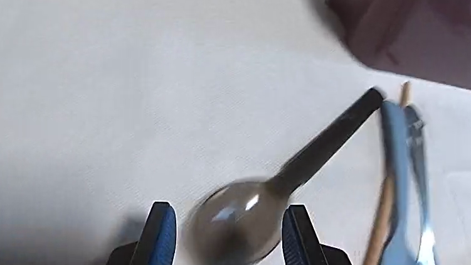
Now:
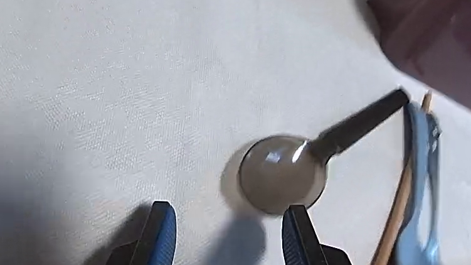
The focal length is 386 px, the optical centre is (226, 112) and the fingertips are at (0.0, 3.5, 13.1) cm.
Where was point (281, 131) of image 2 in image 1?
[236, 178]
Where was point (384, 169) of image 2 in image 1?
[360, 182]
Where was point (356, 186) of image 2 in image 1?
[327, 211]
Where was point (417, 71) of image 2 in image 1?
[391, 62]
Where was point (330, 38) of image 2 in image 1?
[286, 57]
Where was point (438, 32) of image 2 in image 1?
[408, 11]
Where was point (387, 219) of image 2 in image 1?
[370, 236]
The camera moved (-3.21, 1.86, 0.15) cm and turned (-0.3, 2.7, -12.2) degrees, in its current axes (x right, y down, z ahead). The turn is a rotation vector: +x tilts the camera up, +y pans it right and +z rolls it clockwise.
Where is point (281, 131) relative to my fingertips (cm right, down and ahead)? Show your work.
Same point in image 1: (236, 178)
Lens distortion: small
Corrected for the turn = (236, 178) rotated by (0.3, -2.7, 12.2) degrees = (204, 175)
Shift in x = 204 - 281 = -77 px
Pixels from centre = 204 - 226 = -22 px
Depth = (focal length * move right - pixels from centre * move ahead) / shift = (386 * (-3.21) - (-22) * 0.15) / (-77) = (-1239.06 - (-3.3)) / (-77) = -1235.76 / (-77) = 16.0 cm
Right of the camera = (x - centre x) * depth / focal length = (281 - 226) * 16.0 / 386 = 2.3 cm
Down from the camera = (y - centre y) * depth / focal length = (131 - 112) * 16.0 / 386 = 0.8 cm
From the fingertips = (right, down, depth) - fingertips = (2.3, 0.8, 16.0) - (0.0, 3.5, 13.1) = (2.3, -2.7, 2.9) cm
If I closed now, would that point be between the fingertips? no
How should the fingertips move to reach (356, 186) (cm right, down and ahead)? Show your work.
Same point in image 1: (327, 211)
Lens distortion: small
Corrected for the turn = (327, 211) rotated by (0.3, -2.7, 12.2) degrees = (285, 225)
Shift in x = 285 - 356 = -71 px
Pixels from centre = 285 - 226 = 59 px
Depth = (focal length * move right - pixels from centre * move ahead) / shift = (386 * (-3.21) - 59 * 0.15) / (-71) = (-1239.06 - 8.85) / (-71) = -1247.91 / (-71) = 17.6 cm
Right of the camera: about 6.2 cm
Down from the camera: about 3.6 cm
From the fingertips = (right, down, depth) - fingertips = (6.2, 3.6, 17.6) - (0.0, 3.5, 13.1) = (6.2, 0.1, 4.5) cm
If I closed now, would that point be between the fingertips? no
